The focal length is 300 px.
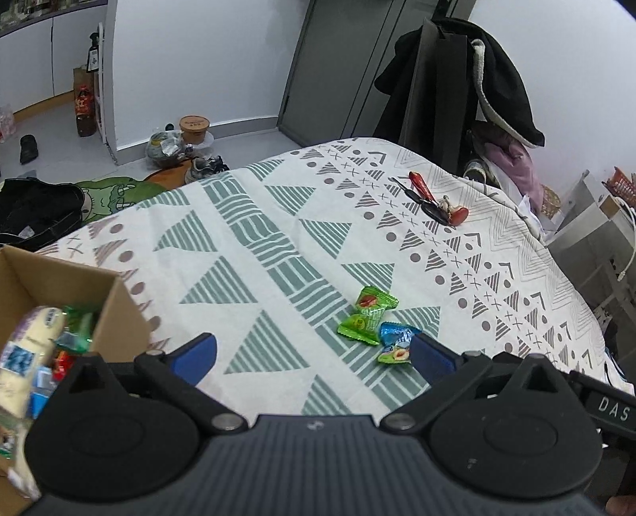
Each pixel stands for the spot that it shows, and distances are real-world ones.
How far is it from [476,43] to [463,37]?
159 millimetres

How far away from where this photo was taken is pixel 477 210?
52.0 centimetres

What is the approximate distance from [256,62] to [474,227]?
1282 millimetres

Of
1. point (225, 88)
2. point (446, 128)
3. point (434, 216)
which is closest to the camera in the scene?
point (434, 216)

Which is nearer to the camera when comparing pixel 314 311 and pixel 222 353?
pixel 222 353

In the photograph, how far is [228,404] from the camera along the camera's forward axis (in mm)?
219

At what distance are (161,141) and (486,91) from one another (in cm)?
113.1

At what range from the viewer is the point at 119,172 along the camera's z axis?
40.65 inches

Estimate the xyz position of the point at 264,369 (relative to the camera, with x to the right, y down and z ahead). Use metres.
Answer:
(-0.044, 0.094, 0.250)

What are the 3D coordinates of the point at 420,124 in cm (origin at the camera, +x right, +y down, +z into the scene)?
(26.6, -35.2, 64.9)

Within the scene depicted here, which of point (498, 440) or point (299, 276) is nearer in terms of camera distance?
point (498, 440)

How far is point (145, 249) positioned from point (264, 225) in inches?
5.95

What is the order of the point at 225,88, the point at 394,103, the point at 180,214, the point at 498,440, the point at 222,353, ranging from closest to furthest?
the point at 498,440
the point at 222,353
the point at 180,214
the point at 394,103
the point at 225,88

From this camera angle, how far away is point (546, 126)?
2.187 feet

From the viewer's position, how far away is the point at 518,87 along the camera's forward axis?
50.9 centimetres

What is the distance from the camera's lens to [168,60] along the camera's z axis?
0.884 meters

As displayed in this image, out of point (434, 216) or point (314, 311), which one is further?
point (434, 216)

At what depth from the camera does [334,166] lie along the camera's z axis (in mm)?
501

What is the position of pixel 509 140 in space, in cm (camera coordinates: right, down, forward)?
(51.3, -32.5, 60.3)

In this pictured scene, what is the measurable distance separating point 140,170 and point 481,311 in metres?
1.292

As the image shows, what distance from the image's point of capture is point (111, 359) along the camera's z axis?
153 millimetres

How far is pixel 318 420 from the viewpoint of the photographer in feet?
0.198

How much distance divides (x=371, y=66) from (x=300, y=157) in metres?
0.912
